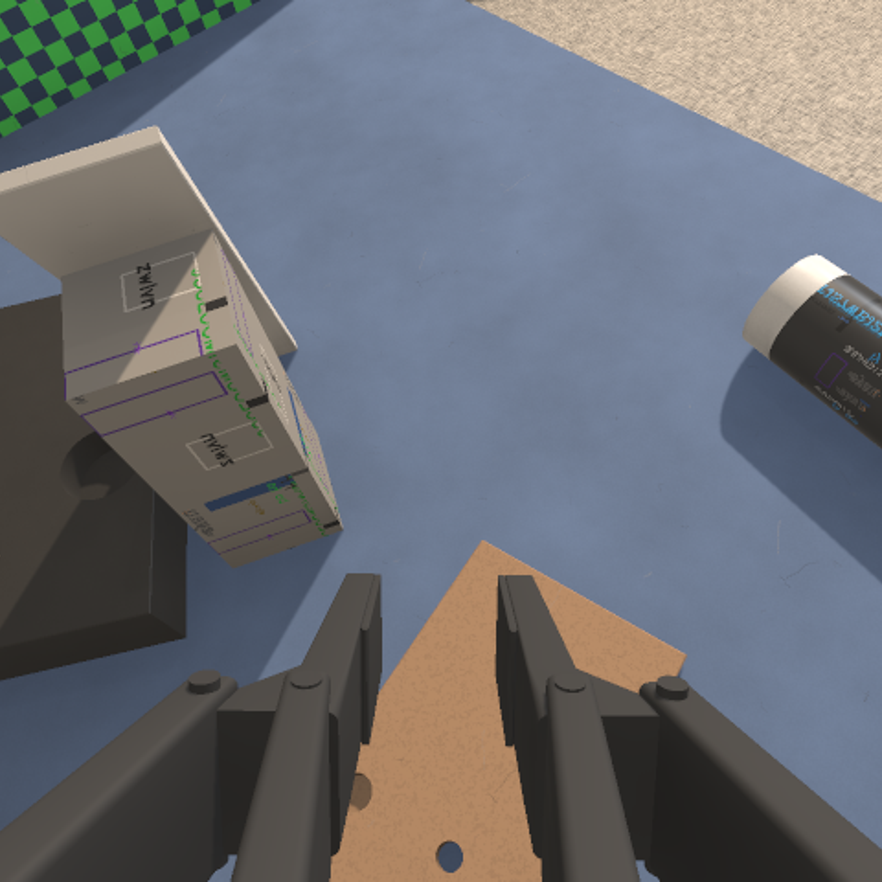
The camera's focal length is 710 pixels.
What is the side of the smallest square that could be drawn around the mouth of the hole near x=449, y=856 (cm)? 0.9 cm
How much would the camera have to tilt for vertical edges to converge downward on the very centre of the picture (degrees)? 33°
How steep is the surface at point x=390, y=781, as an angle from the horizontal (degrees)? 0°
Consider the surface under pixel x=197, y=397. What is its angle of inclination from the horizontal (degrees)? 90°
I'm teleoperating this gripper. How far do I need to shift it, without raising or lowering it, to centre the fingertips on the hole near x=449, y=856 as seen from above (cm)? 4.3 cm
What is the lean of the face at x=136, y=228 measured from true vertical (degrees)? 24°
